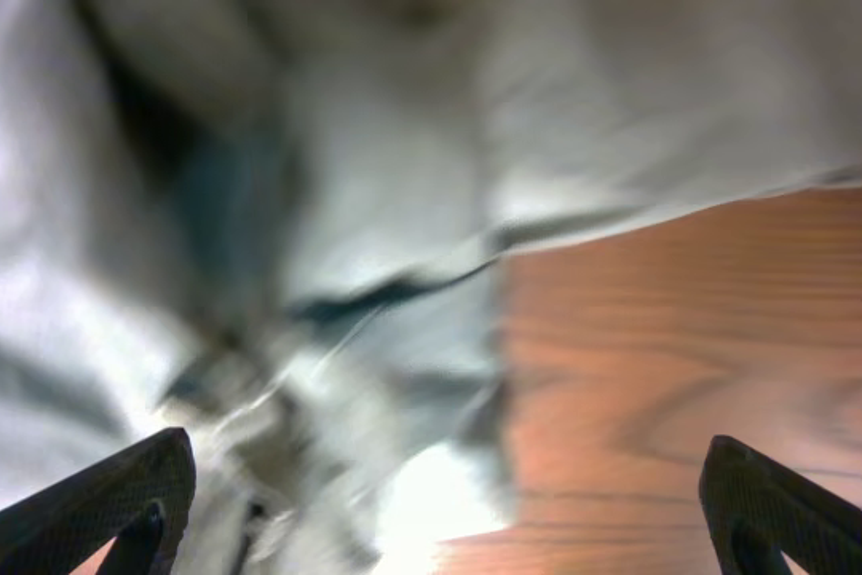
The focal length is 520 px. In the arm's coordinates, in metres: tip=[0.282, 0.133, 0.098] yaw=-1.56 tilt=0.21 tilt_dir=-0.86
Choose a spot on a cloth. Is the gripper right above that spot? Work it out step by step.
Cloth: pixel (251, 174)
Going straight down, the gripper lands at: (401, 290)
Gap right in the image ~ -0.052 m
Gap up in the image ~ 0.046 m
Image right, in the arm's axes = (cos(yaw), sin(yaw)) = (cos(-1.56), sin(-1.56)) = (0.011, -1.000)
Image up, in the arm's axes = (-sin(yaw), cos(yaw)) = (1.000, 0.011)
Move = gap right * image right + gap up * image up = -0.052 * (0.011, -1.000) + 0.046 * (1.000, 0.011) = (0.045, 0.053) m
Goal = tip + move = (0.282, 0.133) + (0.045, 0.053) = (0.327, 0.186) m
Length of the move = sqrt(0.045**2 + 0.053**2) = 0.070 m
Lined up (within 0.02 m)? 0.070 >= 0.02, so no
